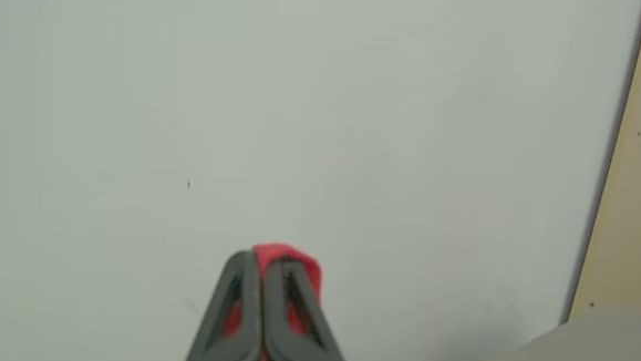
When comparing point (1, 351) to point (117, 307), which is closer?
point (1, 351)

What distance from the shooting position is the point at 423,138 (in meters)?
0.98

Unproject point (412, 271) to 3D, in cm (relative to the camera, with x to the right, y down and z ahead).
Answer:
(17.2, 17.5, 104.9)

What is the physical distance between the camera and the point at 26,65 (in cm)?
48.8

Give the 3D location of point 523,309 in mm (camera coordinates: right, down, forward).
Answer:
(532, 344, 1482)

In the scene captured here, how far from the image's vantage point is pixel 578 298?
1560 mm

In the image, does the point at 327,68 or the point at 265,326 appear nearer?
the point at 265,326

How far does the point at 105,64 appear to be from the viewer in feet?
1.79

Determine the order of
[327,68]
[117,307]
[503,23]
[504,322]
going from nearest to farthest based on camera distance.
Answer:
[117,307] → [327,68] → [503,23] → [504,322]

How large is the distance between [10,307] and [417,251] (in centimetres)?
73.9

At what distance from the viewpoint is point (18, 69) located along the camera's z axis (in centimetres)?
48.2

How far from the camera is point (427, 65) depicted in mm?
945

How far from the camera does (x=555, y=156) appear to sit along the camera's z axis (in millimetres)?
1399

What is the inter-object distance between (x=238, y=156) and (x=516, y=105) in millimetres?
726

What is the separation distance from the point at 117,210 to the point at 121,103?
119 millimetres

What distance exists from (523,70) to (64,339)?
1017 mm

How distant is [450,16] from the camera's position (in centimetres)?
96.0

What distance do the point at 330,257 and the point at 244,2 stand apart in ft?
1.34

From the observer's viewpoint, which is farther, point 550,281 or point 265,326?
point 550,281

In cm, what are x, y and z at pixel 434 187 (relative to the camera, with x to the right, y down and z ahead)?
(20.8, 1.5, 104.3)

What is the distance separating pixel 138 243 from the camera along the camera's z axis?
60.8 centimetres

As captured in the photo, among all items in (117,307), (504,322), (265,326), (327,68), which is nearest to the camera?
(265,326)

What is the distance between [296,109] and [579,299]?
1.18 metres
